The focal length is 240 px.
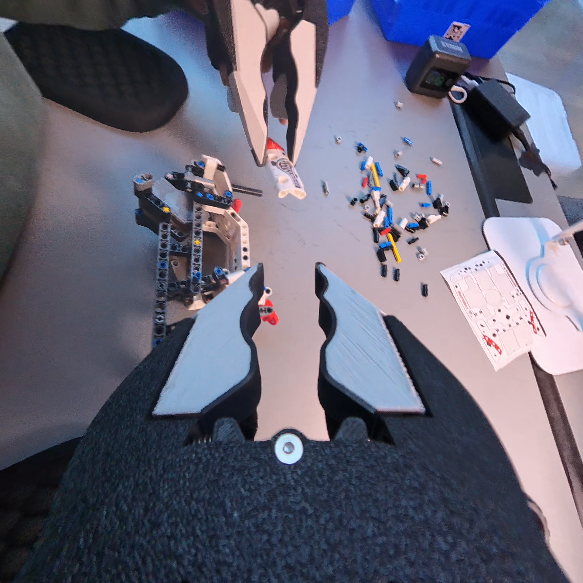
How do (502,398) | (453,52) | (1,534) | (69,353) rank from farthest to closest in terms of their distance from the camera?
1. (453,52)
2. (502,398)
3. (69,353)
4. (1,534)

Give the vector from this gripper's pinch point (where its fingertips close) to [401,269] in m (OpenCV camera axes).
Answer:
(0.139, -0.013, 0.156)

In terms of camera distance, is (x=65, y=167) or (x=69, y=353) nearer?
(x=69, y=353)

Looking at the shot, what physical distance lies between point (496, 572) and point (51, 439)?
0.270 meters

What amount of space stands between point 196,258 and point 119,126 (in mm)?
213

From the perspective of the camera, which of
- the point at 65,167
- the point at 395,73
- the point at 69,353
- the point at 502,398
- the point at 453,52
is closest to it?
the point at 69,353

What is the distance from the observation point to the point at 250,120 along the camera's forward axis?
0.197m

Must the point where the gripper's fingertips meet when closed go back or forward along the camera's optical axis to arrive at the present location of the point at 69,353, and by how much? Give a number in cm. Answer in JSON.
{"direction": "forward", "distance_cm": 5.2}

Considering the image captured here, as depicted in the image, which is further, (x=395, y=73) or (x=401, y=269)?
(x=395, y=73)

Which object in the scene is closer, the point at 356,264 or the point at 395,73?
the point at 356,264

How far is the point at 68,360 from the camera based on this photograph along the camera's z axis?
20.3cm

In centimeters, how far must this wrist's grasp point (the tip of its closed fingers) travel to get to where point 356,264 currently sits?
16.5

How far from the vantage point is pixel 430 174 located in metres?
0.375

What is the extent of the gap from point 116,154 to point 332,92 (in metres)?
0.320

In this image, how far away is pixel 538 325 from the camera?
0.325 meters

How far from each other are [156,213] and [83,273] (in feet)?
0.323

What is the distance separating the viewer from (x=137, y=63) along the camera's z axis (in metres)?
0.284

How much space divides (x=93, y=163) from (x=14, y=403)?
0.232 m

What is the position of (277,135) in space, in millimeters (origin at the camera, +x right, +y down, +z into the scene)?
(-19, -210, 329)

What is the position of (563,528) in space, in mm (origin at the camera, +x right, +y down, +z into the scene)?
(284, 248, 256)

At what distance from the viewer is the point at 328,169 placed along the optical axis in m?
0.331

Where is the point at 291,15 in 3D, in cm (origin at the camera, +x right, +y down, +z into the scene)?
(0.0, -21.6, 19.2)

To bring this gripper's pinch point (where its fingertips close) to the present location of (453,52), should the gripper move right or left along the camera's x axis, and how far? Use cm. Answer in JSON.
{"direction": "right", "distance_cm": 24.9}

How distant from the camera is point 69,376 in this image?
20.0 centimetres

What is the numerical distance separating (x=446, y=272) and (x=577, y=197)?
2259mm

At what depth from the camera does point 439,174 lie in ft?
1.244

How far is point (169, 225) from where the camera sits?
190 millimetres
